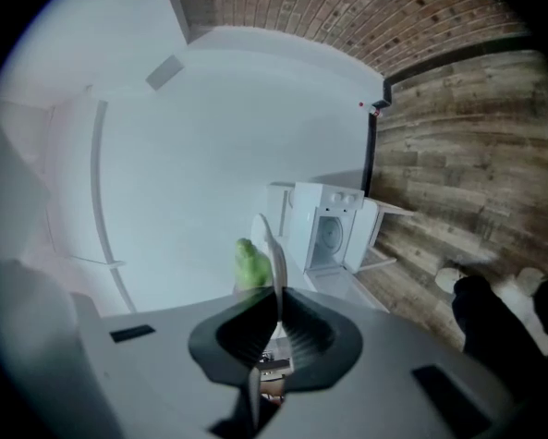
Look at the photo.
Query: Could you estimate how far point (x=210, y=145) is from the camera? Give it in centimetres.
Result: Looks like 68.8 centimetres.
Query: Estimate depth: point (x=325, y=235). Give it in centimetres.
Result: Approximately 81.3 centimetres.
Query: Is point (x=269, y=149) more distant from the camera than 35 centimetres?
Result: yes
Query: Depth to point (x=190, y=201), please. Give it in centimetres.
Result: 75.4 centimetres or so.
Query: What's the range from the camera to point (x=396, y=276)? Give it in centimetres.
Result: Its depth is about 71.1 centimetres.
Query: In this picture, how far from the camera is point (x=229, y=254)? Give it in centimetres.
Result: Around 90.2 centimetres.
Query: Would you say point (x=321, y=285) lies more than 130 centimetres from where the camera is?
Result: no
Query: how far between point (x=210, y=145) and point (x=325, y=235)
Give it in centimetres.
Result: The distance is about 85.1 centimetres.
